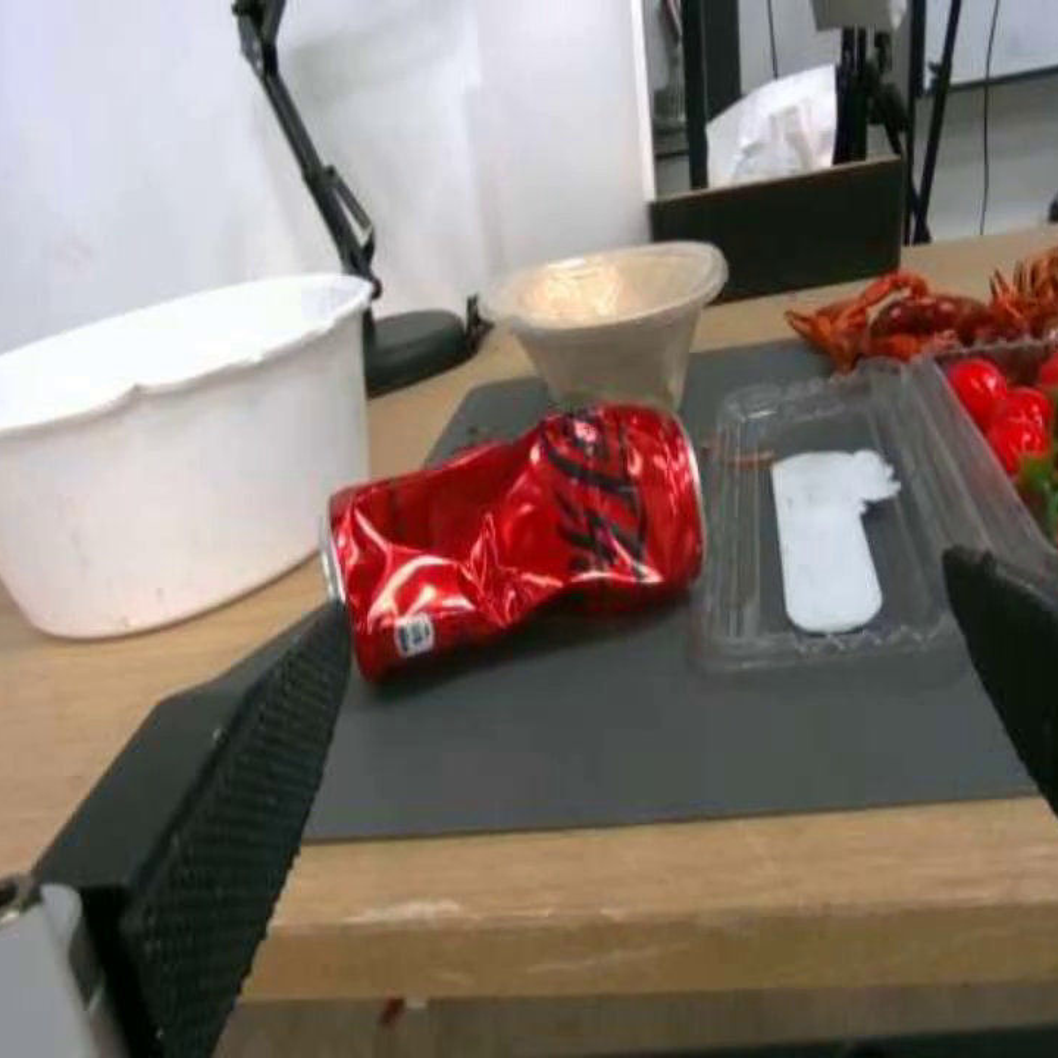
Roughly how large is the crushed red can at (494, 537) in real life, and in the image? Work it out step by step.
Physical span ~ 13.4 cm
Opposite edges: (330, 583), (698, 482)
Span in pixels = sqrt((698 - 330)**2 + (583 - 482)**2) = 382 px
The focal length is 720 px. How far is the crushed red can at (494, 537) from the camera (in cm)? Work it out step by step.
Distance from the camera = focal length * physical span / span in pixels = 720 * 13.4 / 382 = 25.3 cm
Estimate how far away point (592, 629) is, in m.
0.280
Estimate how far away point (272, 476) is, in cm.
34.5
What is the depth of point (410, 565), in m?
0.257
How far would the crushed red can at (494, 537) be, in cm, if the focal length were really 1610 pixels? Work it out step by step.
Distance from the camera = focal length * physical span / span in pixels = 1610 * 13.4 / 382 = 56.5 cm
